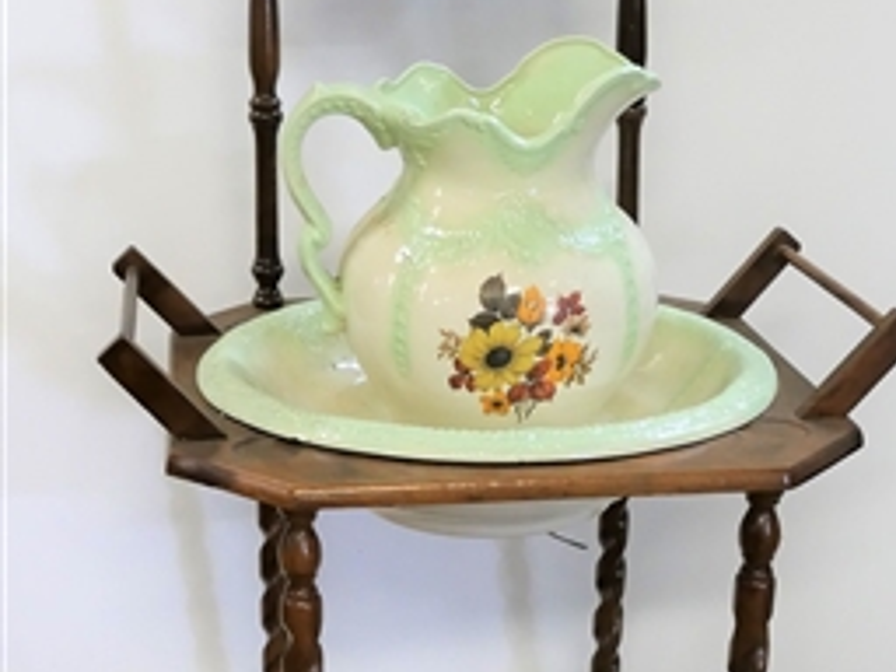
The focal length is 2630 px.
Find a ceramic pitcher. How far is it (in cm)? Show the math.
Pixel: (488, 243)
Endpoints: (481, 89), (498, 428)
Span in the image = sqrt((498 - 481)^2 + (428 - 89)^2) = 339 px
Real span: about 21.6 cm
Distance = focal length * real span / span in the image = 2630 * 21.6 / 339 = 167.6 cm
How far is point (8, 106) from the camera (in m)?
1.948
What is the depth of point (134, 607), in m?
2.096
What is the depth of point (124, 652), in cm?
210.8
